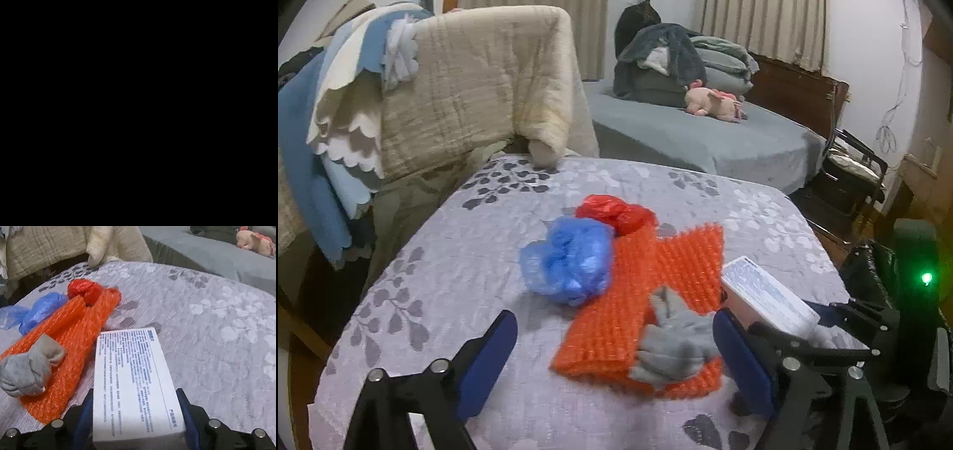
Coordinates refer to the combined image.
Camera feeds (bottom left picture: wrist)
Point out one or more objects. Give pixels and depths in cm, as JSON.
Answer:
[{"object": "white printed box", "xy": [133, 378], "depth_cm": 11.3}]

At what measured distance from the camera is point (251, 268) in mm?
489

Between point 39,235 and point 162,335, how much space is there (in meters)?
0.485

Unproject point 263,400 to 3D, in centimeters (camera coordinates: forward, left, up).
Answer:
(11.4, -12.1, -5.7)

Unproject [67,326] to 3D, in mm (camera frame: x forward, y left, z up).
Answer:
(182, 83, 14)

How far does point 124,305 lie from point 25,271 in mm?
435

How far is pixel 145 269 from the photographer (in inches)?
13.38

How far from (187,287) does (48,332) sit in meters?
0.233

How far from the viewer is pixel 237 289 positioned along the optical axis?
264 millimetres

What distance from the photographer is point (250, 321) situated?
197 mm

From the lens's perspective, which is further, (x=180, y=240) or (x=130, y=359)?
(x=180, y=240)

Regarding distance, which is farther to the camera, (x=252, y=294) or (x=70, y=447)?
(x=252, y=294)

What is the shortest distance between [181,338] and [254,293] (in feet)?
0.683

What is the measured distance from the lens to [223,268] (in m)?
0.493

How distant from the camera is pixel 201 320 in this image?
0.678ft

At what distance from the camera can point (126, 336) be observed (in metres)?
0.147

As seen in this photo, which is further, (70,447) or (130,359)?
(130,359)

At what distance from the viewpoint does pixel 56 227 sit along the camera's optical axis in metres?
0.363
